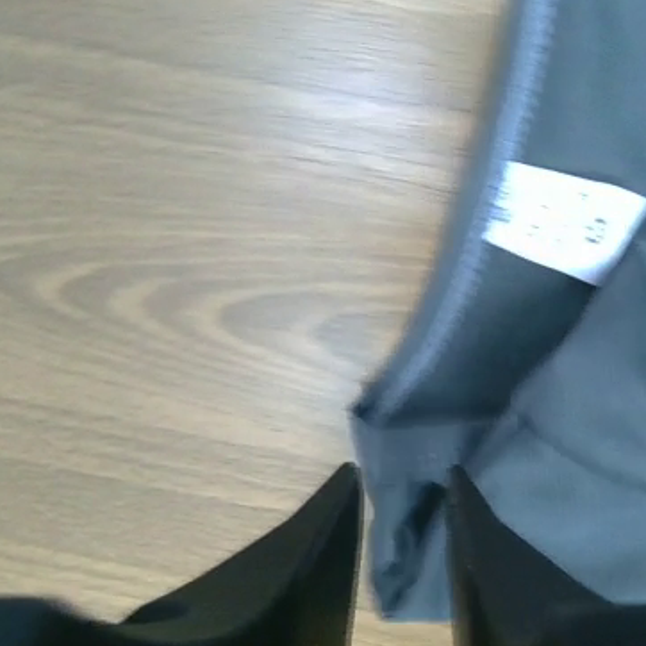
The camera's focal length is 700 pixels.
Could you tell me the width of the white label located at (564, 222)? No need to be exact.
2 centimetres

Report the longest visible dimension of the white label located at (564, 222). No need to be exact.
3 centimetres

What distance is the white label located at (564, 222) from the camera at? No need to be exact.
17 centimetres

